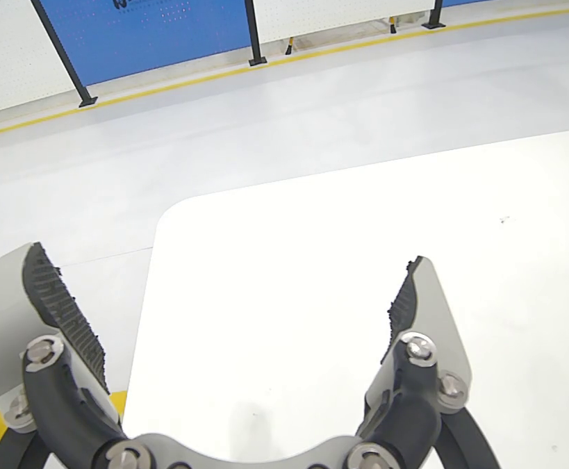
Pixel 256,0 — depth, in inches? It's 92.3 inches away.
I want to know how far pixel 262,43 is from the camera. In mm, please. 2547 millimeters, roughly.
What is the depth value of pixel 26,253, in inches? I'd say 3.7 inches.
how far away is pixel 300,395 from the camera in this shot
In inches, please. Somewhere near 10.1 inches.
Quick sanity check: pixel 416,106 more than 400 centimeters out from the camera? no
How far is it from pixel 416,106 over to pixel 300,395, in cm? I get 200.2 centimeters.
